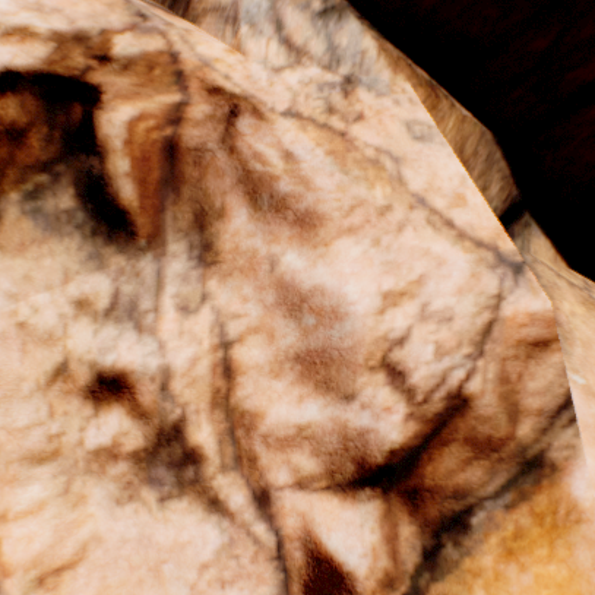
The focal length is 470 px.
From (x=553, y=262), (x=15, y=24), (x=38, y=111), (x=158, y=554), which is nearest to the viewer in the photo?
(x=38, y=111)

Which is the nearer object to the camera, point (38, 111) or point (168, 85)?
point (38, 111)

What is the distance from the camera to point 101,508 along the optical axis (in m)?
4.20

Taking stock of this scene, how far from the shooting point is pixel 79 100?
11.6 ft

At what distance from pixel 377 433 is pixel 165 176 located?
2.71 m

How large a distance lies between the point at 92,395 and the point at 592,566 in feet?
13.9

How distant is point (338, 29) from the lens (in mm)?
4633

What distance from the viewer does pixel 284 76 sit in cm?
462

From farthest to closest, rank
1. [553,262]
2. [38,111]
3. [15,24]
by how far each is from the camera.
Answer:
1. [553,262]
2. [15,24]
3. [38,111]

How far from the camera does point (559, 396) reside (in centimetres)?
362

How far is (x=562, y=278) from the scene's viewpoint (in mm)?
5561

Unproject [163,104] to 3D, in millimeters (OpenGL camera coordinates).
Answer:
(-1084, 1568, -3870)

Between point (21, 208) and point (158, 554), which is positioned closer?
point (21, 208)

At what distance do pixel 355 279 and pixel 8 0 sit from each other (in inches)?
143

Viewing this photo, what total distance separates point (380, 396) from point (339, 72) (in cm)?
319

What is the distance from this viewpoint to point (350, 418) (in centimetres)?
388

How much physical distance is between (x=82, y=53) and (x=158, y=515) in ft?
12.9

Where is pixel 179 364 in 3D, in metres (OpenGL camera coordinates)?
(-0.99, -0.57, -4.01)

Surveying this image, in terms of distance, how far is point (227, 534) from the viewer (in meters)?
4.08

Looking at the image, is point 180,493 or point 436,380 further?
point 180,493

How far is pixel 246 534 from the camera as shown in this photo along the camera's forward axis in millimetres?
4055

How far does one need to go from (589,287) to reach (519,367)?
2.99 m

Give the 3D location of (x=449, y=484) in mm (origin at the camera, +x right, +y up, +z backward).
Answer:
(1257, -1539, -3781)
